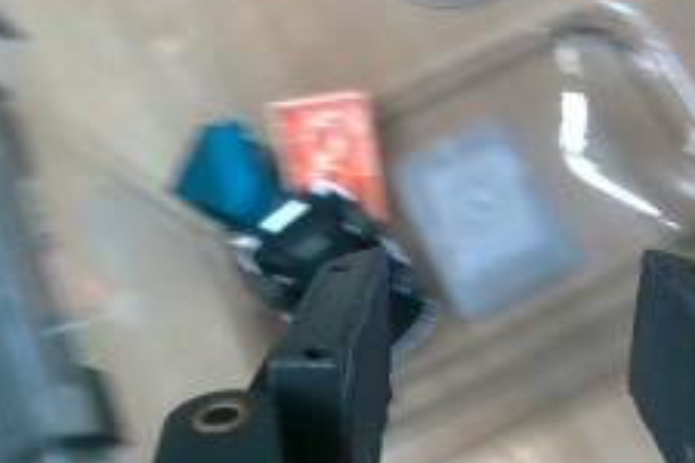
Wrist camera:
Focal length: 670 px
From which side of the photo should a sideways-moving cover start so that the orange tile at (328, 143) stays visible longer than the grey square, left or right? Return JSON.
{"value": "right"}

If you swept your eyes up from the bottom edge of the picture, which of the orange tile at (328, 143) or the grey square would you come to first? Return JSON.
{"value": "the grey square"}

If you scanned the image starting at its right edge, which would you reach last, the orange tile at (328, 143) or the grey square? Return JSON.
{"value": "the orange tile"}

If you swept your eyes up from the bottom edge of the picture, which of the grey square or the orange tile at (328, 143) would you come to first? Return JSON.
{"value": "the grey square"}

